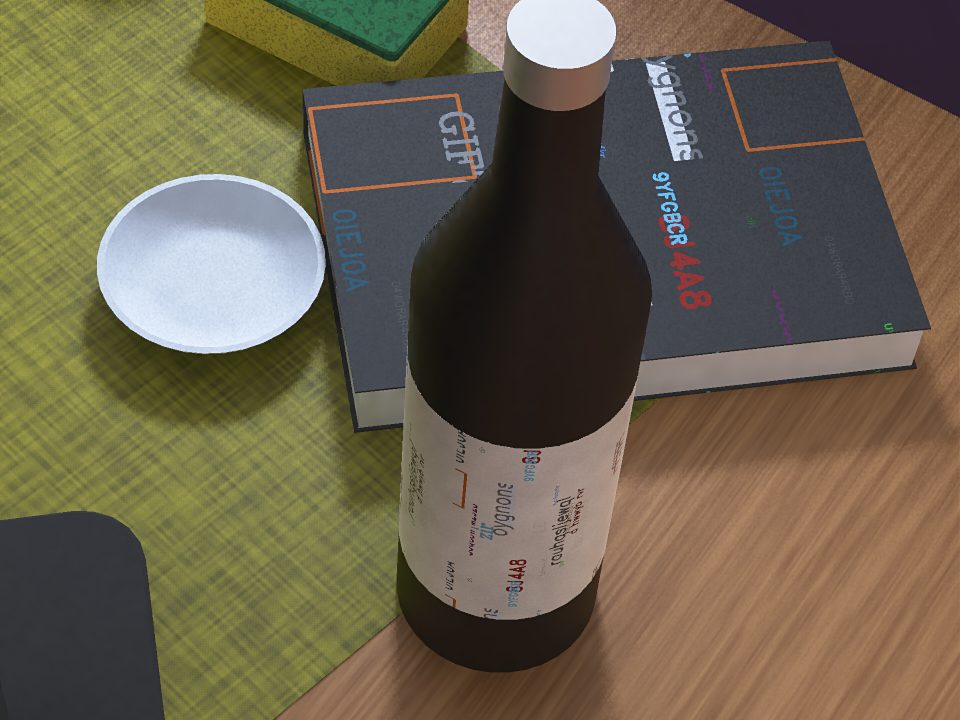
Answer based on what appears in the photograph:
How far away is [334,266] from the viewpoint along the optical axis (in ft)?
3.034

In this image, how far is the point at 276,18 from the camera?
1.005 m

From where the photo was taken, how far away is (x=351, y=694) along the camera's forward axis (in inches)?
33.32

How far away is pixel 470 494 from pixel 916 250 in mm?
306

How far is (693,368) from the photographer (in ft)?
3.017

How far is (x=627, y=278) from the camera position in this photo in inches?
27.76

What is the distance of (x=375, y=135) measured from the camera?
966mm

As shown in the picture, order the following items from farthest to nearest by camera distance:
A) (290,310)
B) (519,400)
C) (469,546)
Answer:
1. (290,310)
2. (469,546)
3. (519,400)

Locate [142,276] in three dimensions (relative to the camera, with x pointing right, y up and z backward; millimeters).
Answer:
(-138, 34, -946)

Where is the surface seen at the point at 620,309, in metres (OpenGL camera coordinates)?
(0.043, 0.015, -0.704)

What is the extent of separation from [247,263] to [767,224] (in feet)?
0.705

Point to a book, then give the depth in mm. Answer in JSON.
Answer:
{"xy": [692, 186], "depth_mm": 959}

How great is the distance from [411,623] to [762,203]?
23.7 cm

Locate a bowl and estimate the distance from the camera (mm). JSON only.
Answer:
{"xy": [211, 263], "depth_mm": 953}

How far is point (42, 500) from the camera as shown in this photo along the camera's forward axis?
88.7cm

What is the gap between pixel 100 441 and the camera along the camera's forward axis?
0.904 meters

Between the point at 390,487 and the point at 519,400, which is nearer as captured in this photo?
the point at 519,400

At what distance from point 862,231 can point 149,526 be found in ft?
1.030

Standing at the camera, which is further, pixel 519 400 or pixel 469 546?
pixel 469 546
